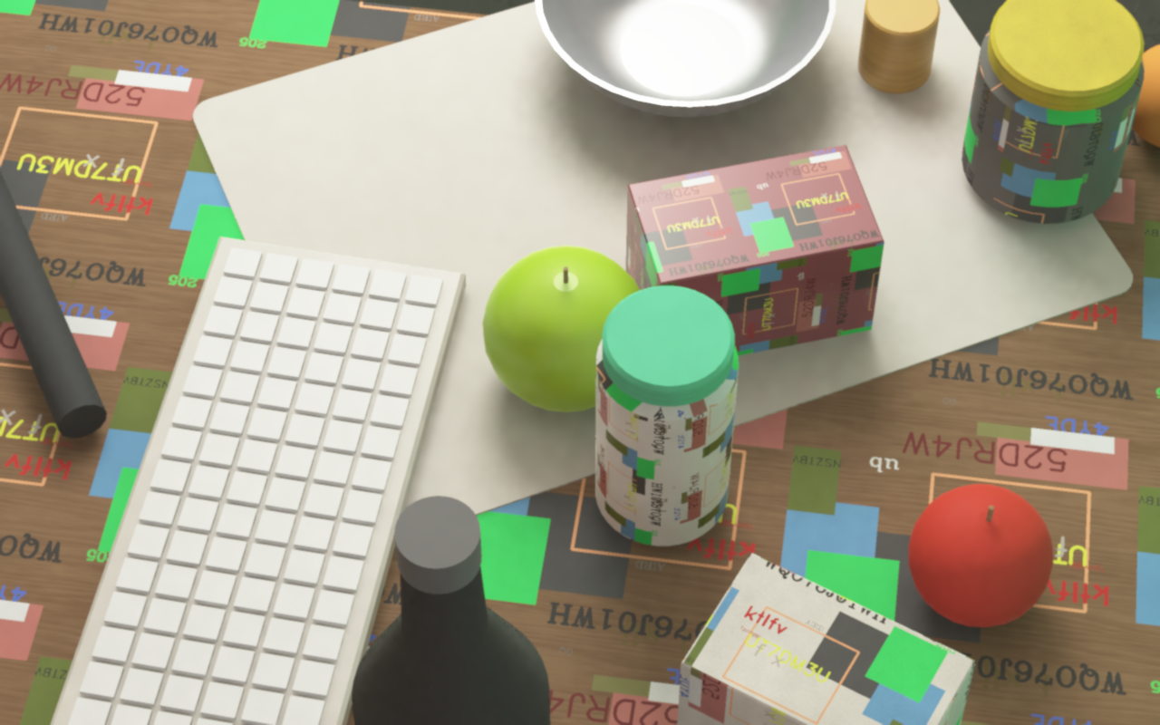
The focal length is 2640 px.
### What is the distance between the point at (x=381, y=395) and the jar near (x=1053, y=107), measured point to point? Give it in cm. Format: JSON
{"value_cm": 36}

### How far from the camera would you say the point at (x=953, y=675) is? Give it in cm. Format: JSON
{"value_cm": 103}

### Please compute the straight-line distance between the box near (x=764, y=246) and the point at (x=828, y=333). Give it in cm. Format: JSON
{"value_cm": 8}

